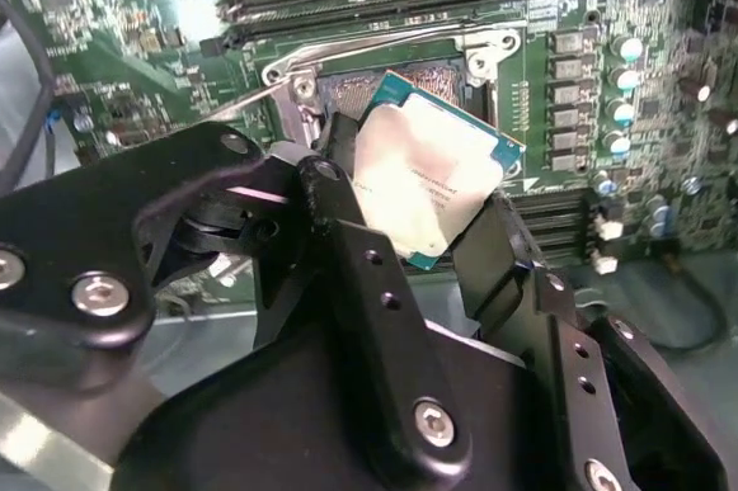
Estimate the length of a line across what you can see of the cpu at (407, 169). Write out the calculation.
True size: about 4.3 cm
Edges: (356, 140), (478, 210)
Apparent size = sqrt((478 - 356)^2 + (210 - 140)^2) = 141 px
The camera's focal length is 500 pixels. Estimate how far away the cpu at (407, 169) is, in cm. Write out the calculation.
Distance from the camera = focal length * true size / apparent size = 500 * 4.3 / 141 = 15.2 cm
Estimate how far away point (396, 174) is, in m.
0.142
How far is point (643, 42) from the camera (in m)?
0.198
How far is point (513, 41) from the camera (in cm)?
19.8
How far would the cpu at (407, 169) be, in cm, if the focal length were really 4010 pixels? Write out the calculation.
Distance from the camera = focal length * true size / apparent size = 4010 * 4.3 / 141 = 122.3 cm
